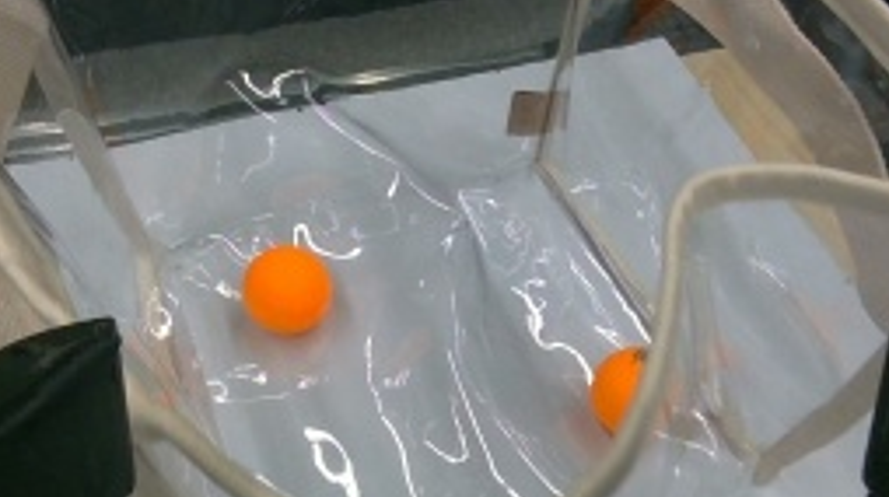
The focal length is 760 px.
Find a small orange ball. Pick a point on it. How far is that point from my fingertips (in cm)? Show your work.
Where the fingertips would meet: pixel (492, 344), depth ~ 11.2 cm
Small orange ball: pixel (288, 278), depth ~ 33.8 cm
Forward = object depth - fingertip depth = 33.8 - 11.2 = 22.6 cm
Right of the fingertips ~ -7.3 cm
Down from the fingertips ~ -1.6 cm
Total distance = sqrt(forward**2 + right**2 + down**2) = sqrt(22.6**2 + (-7.3)**2 + (-1.6)**2) = 23.8 cm
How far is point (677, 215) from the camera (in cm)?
15.7
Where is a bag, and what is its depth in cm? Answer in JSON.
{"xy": [561, 99], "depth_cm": 37.8}
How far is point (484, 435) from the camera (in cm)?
33.7
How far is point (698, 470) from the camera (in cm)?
33.5
